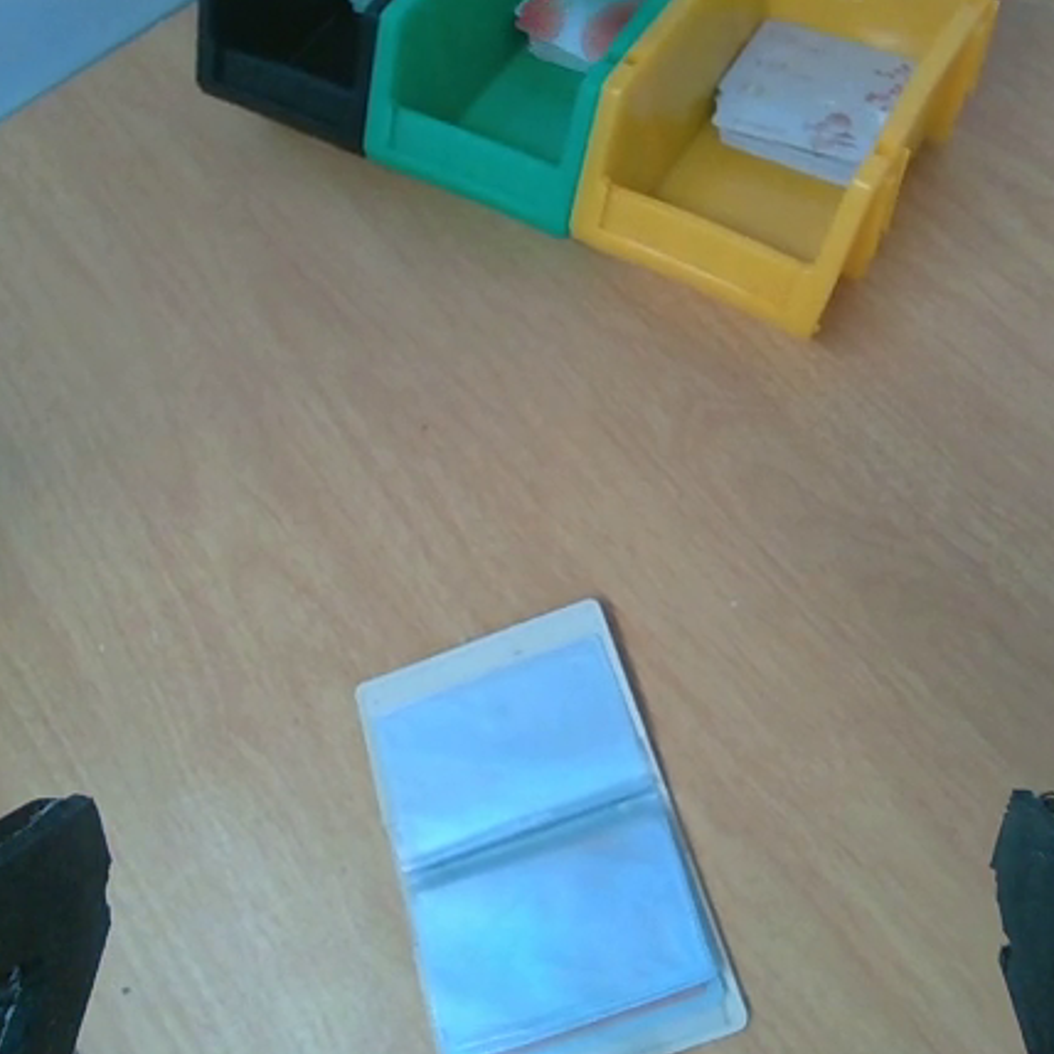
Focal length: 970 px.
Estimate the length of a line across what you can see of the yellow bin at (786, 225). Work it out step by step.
True span ≈ 12.1 cm
Edge pixels: (647, 31), (914, 147)
Span in pixels = √((914 − 647)² + (147 − 31)²) = 291 px
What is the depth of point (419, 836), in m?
0.360
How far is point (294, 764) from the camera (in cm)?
38.2
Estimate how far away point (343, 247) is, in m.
0.492
